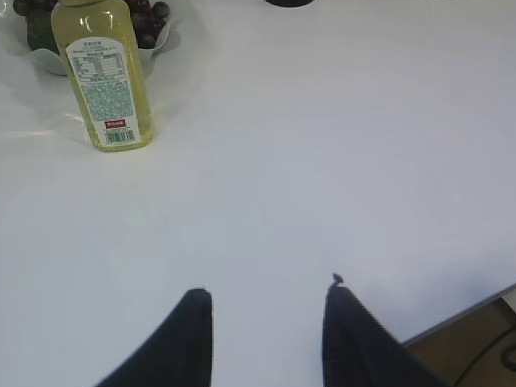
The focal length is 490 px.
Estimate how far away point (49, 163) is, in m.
0.469
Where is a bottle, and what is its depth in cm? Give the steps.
Location: (94, 35)
Edge pixels: (66, 66), (137, 48)
Size in the image = sqrt((137 - 66)^2 + (66 - 48)^2) = 73 px
Physical size ≈ 5.9 cm
Distance from the camera = focal length * physical size / size in the image = 490 * 5.9 / 73 = 39.6 cm
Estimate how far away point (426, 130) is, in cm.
50.3
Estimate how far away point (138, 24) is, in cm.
54.5
